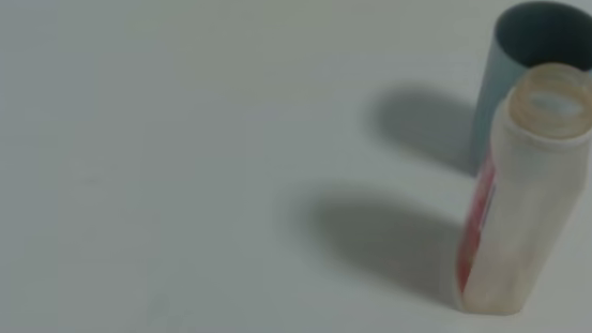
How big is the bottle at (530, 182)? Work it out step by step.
Real span ≈ 14.6 cm
Endpoints: (495, 313), (562, 65)
Span in pixels = √((562 − 495)² + (313 − 65)²) = 257 px
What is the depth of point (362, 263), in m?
0.409
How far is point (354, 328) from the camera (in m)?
0.380
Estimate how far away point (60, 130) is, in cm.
46.8
